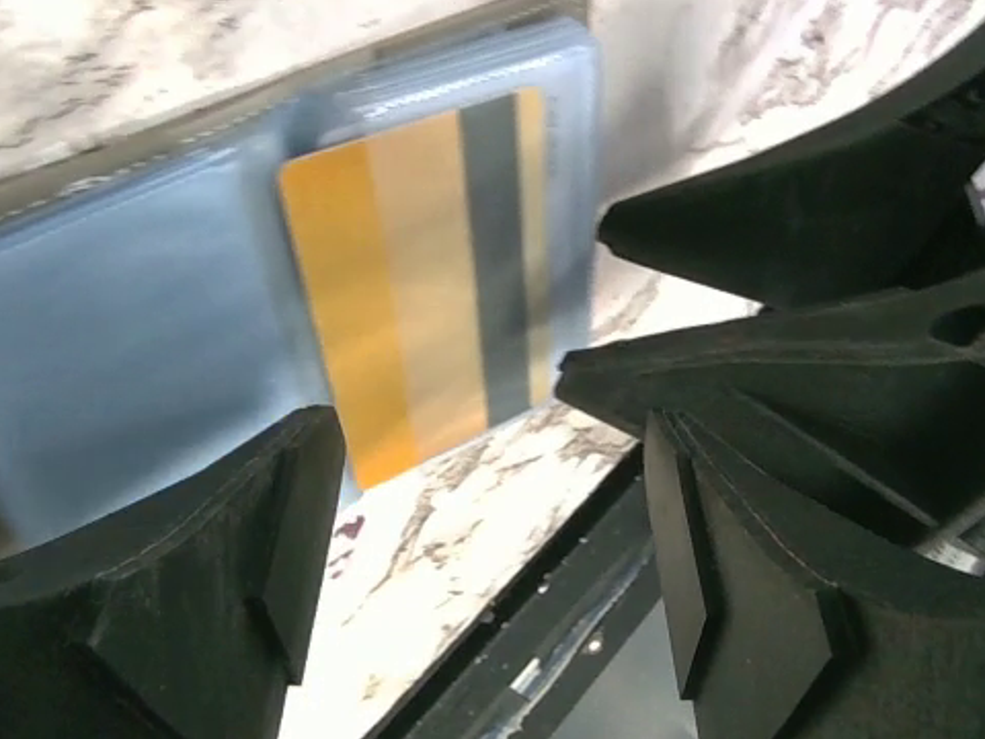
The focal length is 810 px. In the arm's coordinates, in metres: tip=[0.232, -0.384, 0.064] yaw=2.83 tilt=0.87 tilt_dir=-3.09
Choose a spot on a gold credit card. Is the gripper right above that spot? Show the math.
Gold credit card: at (419, 235)
Going straight down, the gripper lands at: (370, 352)
Gap right in the picture ≈ 0.014 m
Gap up in the picture ≈ 0.023 m
Picture right, in the arm's axes = (cos(yaw), sin(yaw)) = (cos(2.83), sin(2.83)) = (-0.952, 0.307)
Picture up, in the arm's axes = (-sin(yaw), cos(yaw)) = (-0.307, -0.952)
Move = gap right × picture right + gap up × picture up = 0.014 × (-0.952, 0.307) + 0.023 × (-0.307, -0.952) = (-0.020, -0.018) m
Target = tip + move = (0.232, -0.384) + (-0.020, -0.018) = (0.212, -0.402) m
Length of the move = √((-0.020)² + (-0.018)²) = 0.027 m
Lined up (within 0.02 m)? 0.027 ≥ 0.02, so no
